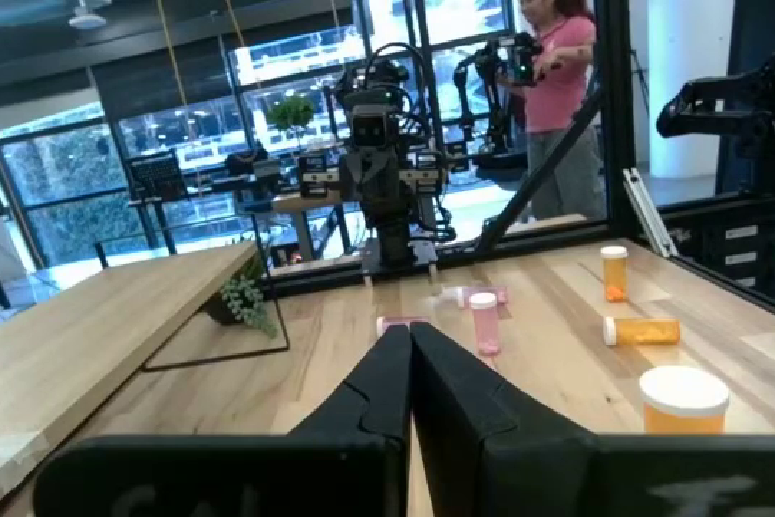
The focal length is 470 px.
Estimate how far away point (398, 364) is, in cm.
8.2
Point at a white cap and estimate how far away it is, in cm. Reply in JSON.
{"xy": [685, 392], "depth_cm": 27.3}
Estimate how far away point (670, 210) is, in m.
0.746
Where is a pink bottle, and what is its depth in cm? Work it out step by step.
Pixel: (484, 302)
Edges: (482, 293), (488, 354)
Size in the image = sqrt((488 - 482)^2 + (354 - 293)^2) = 61 px
True size ≈ 6.6 cm
Distance from the camera = focal length * true size / size in the image = 470 * 6.6 / 61 = 50.9 cm
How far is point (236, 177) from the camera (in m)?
4.184
